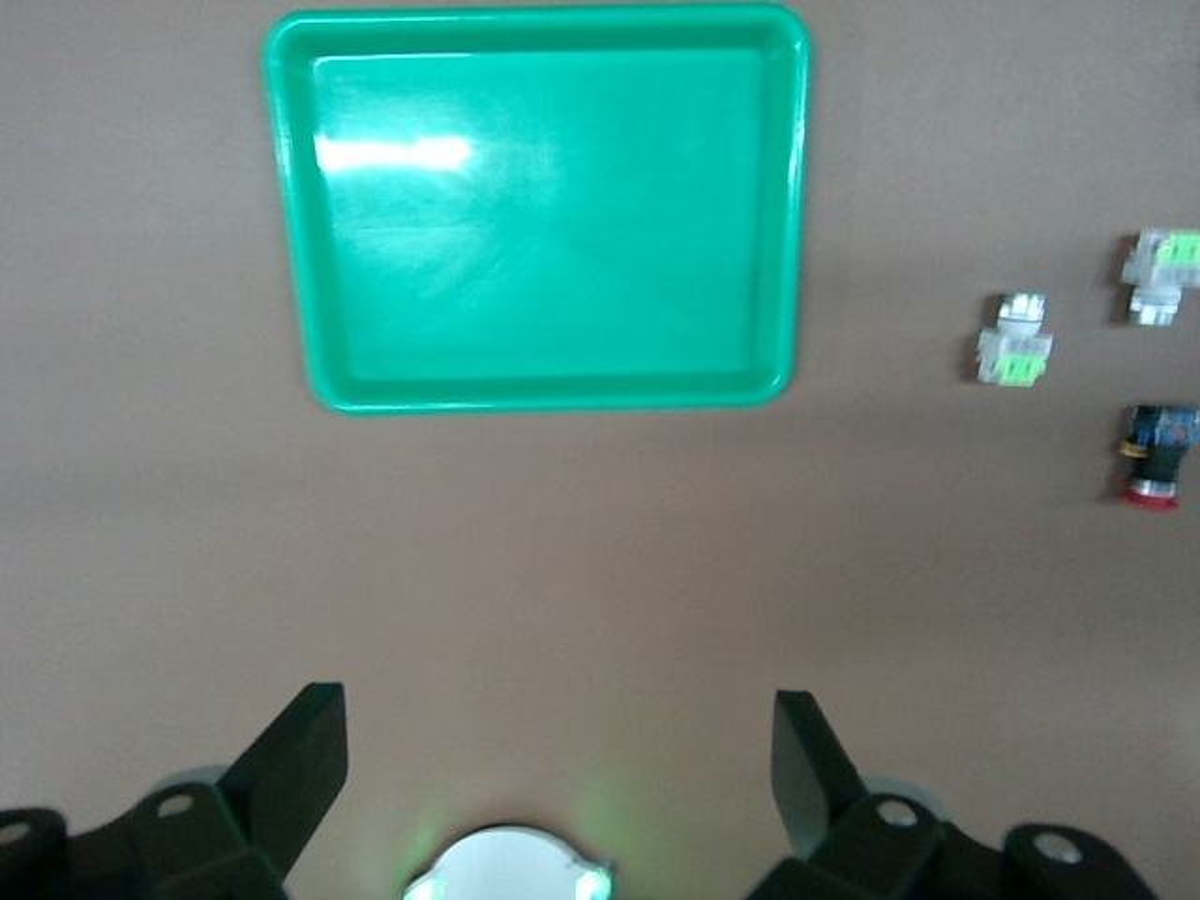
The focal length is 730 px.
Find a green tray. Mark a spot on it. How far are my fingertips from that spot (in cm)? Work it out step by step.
Where the fingertips would meet: pixel (560, 732), depth ~ 16.4 cm
Green tray: pixel (544, 201), depth ~ 49.1 cm
Forward = object depth - fingertip depth = 49.1 - 16.4 = 32.7 cm
Right of the fingertips ~ -3.1 cm
Down from the fingertips ~ -23.6 cm
Total distance = sqrt(forward**2 + right**2 + down**2) = sqrt(32.7**2 + (-3.1)**2 + (-23.6)**2) = 40.4 cm
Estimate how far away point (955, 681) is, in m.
0.630
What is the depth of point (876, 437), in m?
0.554
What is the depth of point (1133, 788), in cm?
67.5
